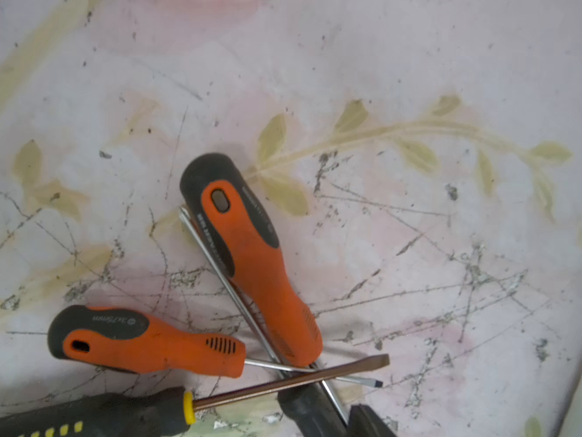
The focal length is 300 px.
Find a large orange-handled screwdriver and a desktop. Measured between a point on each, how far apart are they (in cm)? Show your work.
Large orange-handled screwdriver: at (257, 255), depth ≈ 12.6 cm
Desktop: at (430, 91), depth ≈ 16.4 cm
Offset across the image ≈ 13.0 cm
Depth offset = 16.4 − 12.6 = 3.8 cm
Distance = √(offset across the image² + depth offset²) = √(13.0² + 3.8²) = 13.5 cm
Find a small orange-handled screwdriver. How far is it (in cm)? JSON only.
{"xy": [148, 342], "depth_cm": 12.6}
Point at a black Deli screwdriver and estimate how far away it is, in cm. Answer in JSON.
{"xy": [316, 434], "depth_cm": 14.4}
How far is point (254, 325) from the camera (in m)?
0.147
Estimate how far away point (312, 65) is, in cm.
15.4
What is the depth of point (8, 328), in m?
0.137
